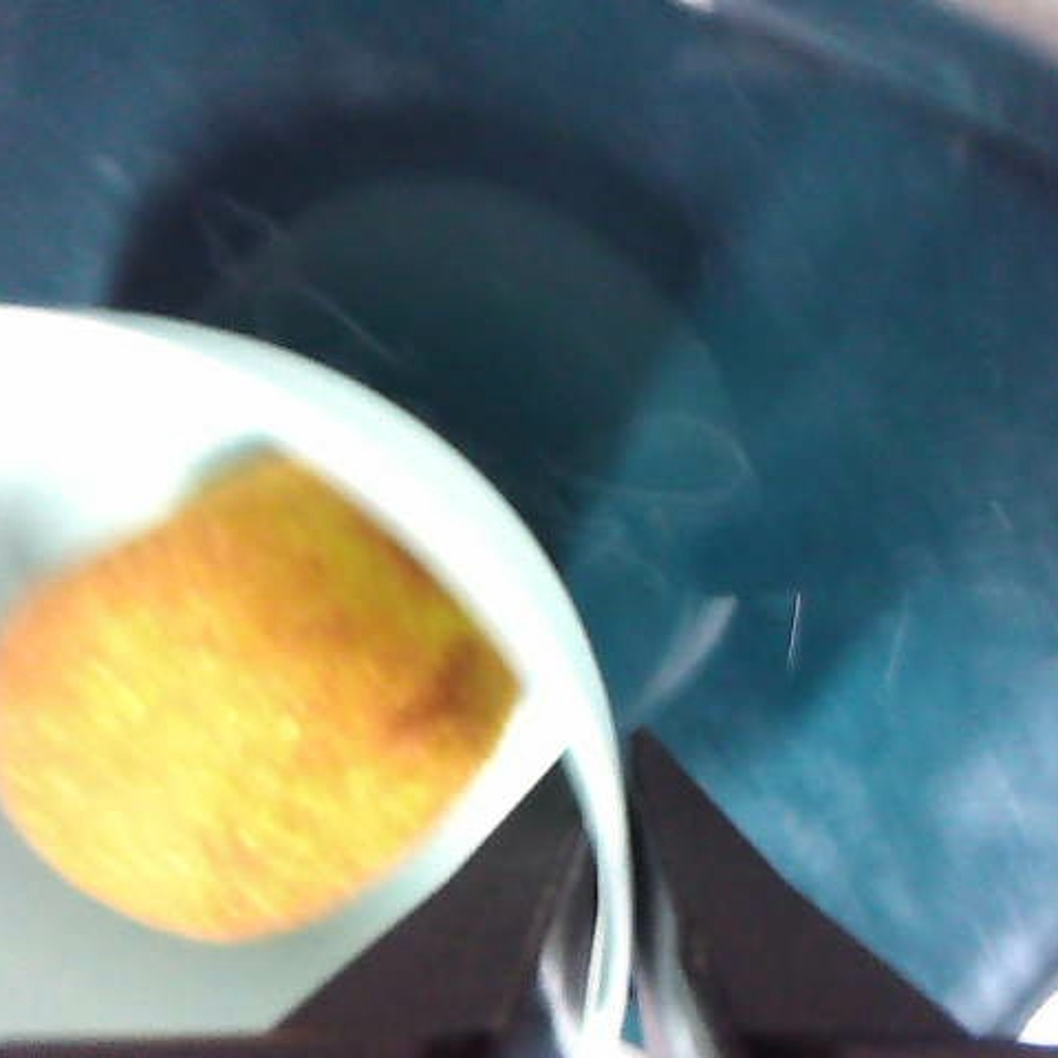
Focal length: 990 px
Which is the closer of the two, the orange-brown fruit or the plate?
orange-brown fruit

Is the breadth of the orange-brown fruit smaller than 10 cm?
yes

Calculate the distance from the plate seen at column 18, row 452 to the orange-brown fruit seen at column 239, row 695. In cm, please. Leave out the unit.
5.0

